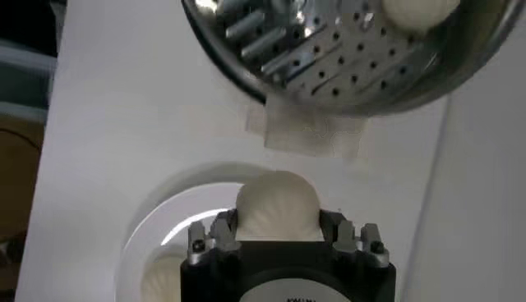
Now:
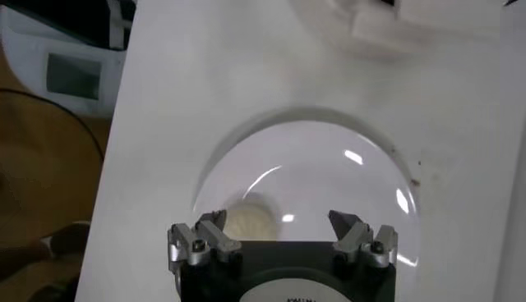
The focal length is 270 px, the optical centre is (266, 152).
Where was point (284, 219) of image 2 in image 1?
hidden
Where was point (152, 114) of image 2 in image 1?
[79, 170]
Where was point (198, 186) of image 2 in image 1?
[127, 237]
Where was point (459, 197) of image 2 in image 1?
hidden
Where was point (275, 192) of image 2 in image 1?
hidden
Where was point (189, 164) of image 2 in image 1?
[117, 217]
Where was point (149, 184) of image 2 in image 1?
[78, 236]
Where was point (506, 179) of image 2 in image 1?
[411, 224]
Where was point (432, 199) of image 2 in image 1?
hidden
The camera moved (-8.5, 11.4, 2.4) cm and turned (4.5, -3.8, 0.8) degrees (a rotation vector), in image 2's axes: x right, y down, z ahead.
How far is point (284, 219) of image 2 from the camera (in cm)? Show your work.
Match in image 1: hidden, so can't triangulate
Depth by eye ≈ 38.0 cm
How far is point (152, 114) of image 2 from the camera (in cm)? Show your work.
Match in image 1: (79, 170)
Lens distortion: small
With the camera's turn undone = (79, 170) rotated by (-4.5, 3.8, -0.8) degrees = (103, 193)
Shift in y = 193 - 114 = 79 px
Pixels from centre = 193 - 152 = 41 px
Depth = (focal length × move down - pixels from centre × move ahead) / shift = (270 × 11.4 - 41 × 2.4) / 79 = (3078 - 98.4) / 79 = 2979.6 / 79 = 37.7 cm
